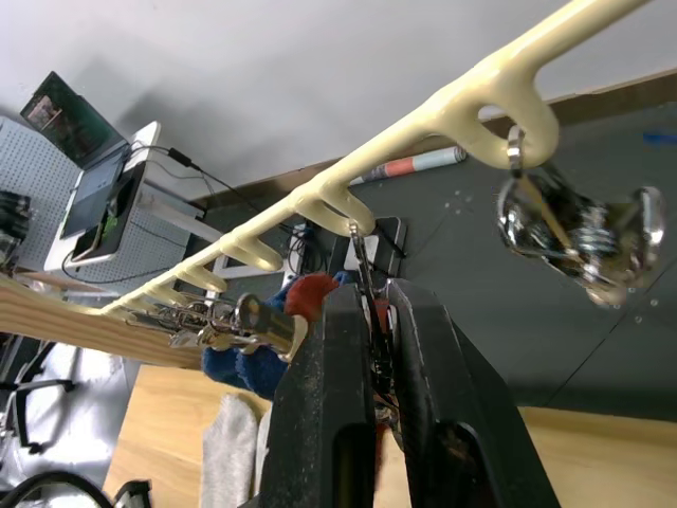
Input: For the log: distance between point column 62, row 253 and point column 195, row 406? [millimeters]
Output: 954
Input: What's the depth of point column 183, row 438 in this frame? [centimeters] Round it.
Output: 51
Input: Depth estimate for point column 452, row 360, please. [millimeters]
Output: 68
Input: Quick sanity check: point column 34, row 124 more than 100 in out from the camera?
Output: no
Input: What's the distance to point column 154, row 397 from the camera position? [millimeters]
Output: 585
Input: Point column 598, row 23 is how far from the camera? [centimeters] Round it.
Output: 7
